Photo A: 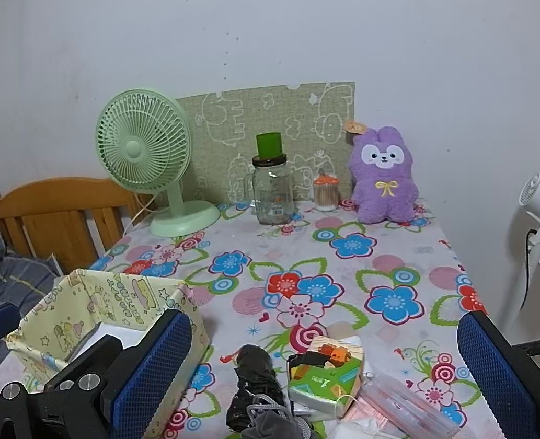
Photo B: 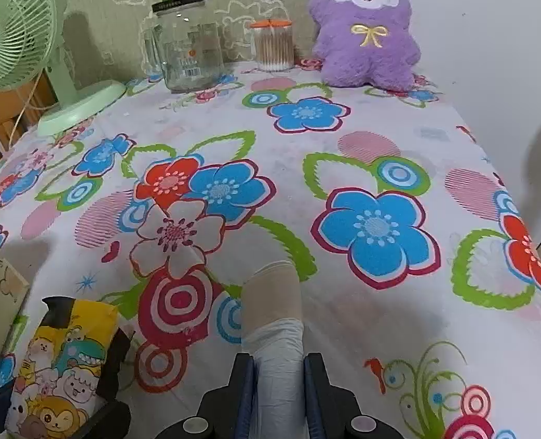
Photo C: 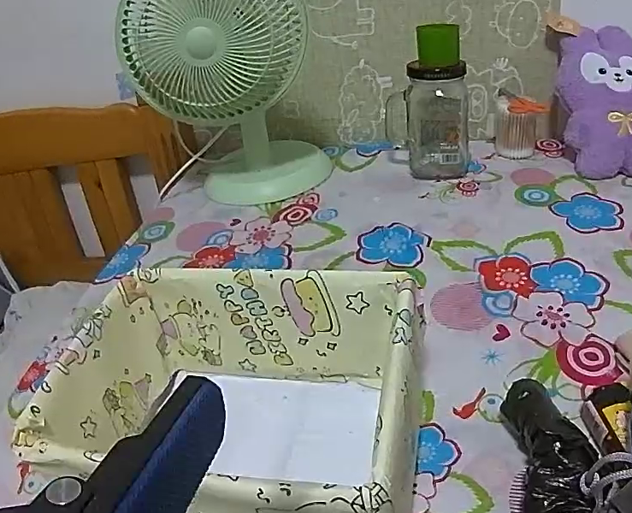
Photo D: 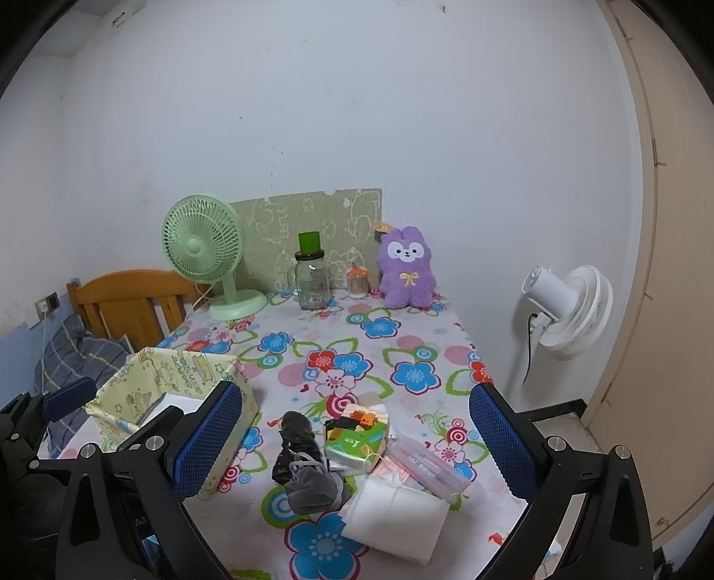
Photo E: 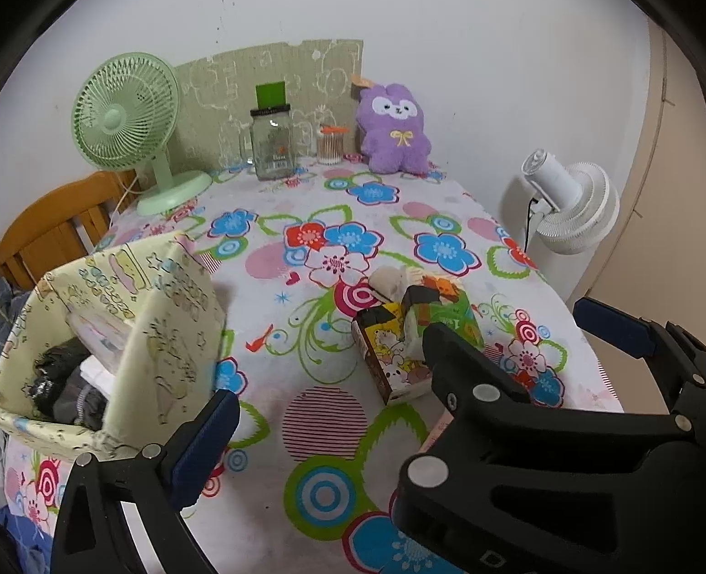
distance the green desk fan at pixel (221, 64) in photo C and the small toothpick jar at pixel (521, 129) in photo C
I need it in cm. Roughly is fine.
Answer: Roughly 39 cm
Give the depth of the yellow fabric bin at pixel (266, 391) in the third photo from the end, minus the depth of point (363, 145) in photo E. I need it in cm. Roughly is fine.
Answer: -14 cm
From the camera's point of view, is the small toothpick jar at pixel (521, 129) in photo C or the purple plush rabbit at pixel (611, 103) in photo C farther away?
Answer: The small toothpick jar
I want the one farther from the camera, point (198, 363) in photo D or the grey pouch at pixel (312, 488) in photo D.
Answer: Point (198, 363) in photo D
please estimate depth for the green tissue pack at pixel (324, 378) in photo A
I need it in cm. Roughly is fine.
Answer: Roughly 26 cm
